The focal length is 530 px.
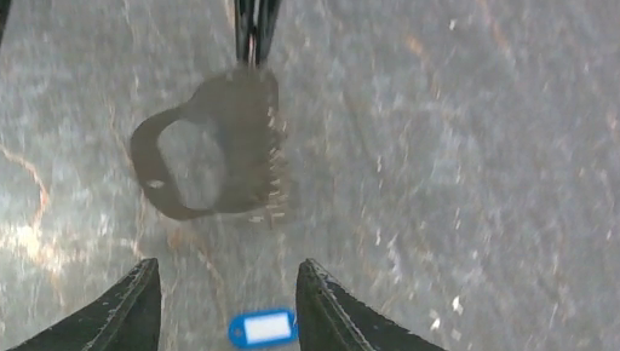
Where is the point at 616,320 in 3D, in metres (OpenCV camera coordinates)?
(0.246, 0.119, 0.455)

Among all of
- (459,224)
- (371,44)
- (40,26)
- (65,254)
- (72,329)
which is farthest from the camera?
(371,44)

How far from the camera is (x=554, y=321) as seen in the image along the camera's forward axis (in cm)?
43.1

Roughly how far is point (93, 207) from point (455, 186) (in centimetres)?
28.5

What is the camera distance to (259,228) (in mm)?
365

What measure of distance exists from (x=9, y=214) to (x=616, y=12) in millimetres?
640

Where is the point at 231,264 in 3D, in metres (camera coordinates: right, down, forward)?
(-0.053, 0.060, 0.346)

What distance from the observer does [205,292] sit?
1.086 feet

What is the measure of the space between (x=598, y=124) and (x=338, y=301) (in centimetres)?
51.5

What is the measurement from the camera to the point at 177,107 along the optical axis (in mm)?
376

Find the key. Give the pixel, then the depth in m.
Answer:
(264, 328), 0.333 m

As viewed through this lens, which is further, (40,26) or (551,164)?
(551,164)

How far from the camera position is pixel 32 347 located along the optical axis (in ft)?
0.26

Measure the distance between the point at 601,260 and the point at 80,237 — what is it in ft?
1.38

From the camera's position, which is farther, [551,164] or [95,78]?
[551,164]

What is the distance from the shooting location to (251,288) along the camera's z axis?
0.34 meters

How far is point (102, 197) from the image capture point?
32.9cm

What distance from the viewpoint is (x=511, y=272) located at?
433mm
